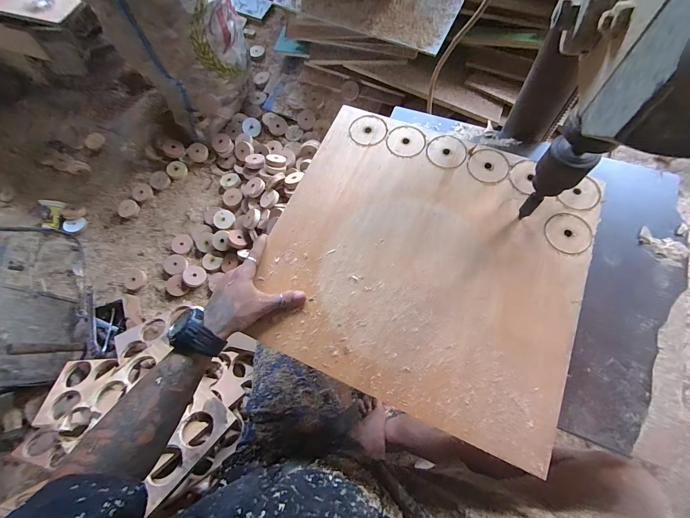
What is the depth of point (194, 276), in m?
0.939
